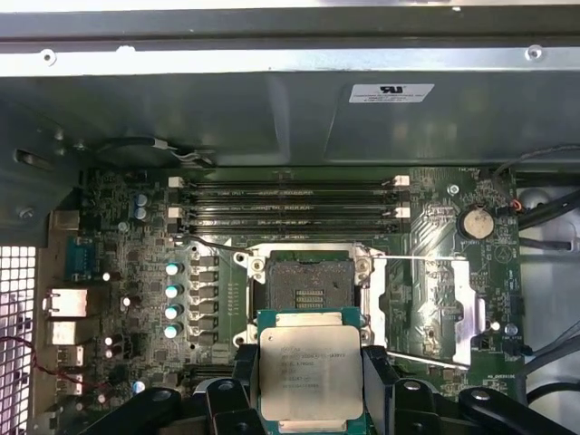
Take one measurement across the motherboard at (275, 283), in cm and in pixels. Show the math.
True size: about 28.3 cm
Edges: (86, 294), (518, 270)
Size in pixels = sqrt((518 - 86)^2 + (294 - 270)^2) = 433 px
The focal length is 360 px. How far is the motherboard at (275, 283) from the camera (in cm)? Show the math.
Distance from the camera = focal length * true size / size in pixels = 360 * 28.3 / 433 = 23.5 cm
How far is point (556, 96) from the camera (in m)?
0.138
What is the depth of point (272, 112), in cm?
15.8
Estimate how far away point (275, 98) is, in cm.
14.2
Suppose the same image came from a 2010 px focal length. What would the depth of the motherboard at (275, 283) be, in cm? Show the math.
Distance from the camera = focal length * true size / size in pixels = 2010 * 28.3 / 433 = 131.4 cm
